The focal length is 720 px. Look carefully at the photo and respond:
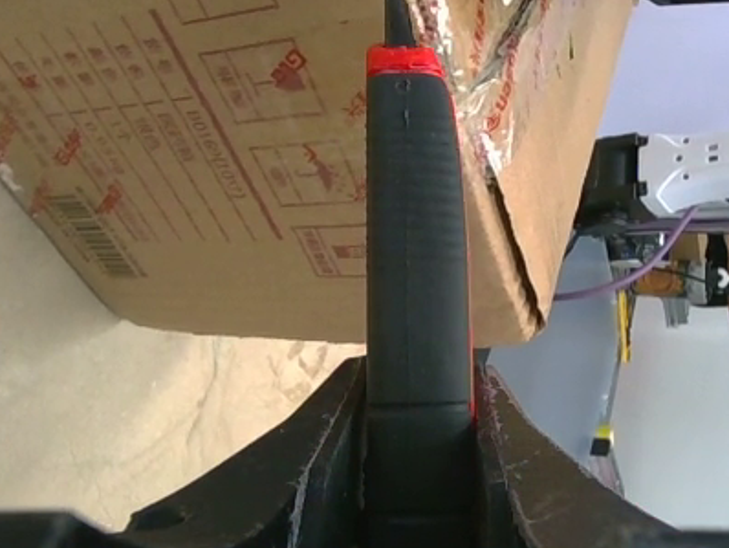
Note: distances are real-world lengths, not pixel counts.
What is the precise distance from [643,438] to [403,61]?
2.990 m

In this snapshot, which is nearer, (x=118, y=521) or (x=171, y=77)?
(x=171, y=77)

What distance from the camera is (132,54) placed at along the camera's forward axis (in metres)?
0.204

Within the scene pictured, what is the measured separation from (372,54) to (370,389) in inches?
2.26

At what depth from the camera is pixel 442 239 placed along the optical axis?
11.5 cm

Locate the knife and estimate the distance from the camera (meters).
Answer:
[418,235], 0.114 meters

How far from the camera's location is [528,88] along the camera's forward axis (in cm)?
20.8

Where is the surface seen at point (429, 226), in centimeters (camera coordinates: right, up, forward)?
(1.1, 0.8, 11.5)

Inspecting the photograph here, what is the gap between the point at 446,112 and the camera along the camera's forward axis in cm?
12.1

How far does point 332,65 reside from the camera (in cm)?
18.1

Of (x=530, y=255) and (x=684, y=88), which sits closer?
(x=530, y=255)

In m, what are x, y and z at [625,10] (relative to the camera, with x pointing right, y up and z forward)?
(0.127, 0.129, 0.331)

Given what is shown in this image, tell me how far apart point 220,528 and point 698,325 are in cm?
335.0

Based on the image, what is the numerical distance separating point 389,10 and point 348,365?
6.7 cm

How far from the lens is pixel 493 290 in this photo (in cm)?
21.8

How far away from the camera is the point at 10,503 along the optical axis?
0.926 ft

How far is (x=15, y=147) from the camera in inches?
10.11

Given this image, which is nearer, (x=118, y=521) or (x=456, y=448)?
(x=456, y=448)
